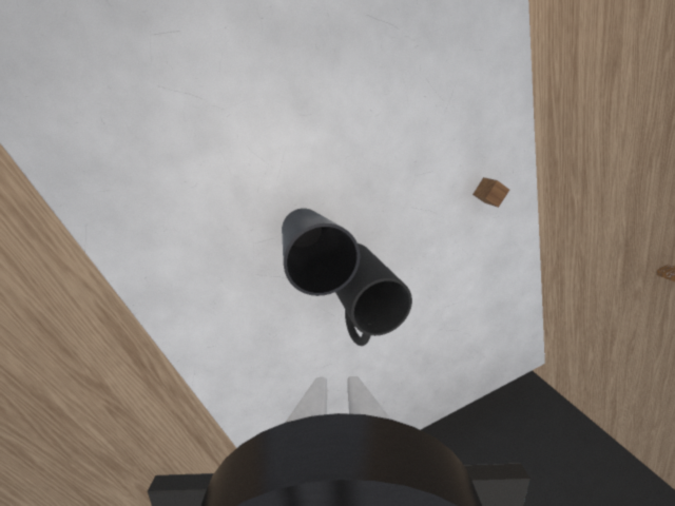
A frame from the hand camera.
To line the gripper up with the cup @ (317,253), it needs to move 1.8 cm left.
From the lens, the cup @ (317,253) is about 36.6 cm away.
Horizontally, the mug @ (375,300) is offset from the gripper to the right.
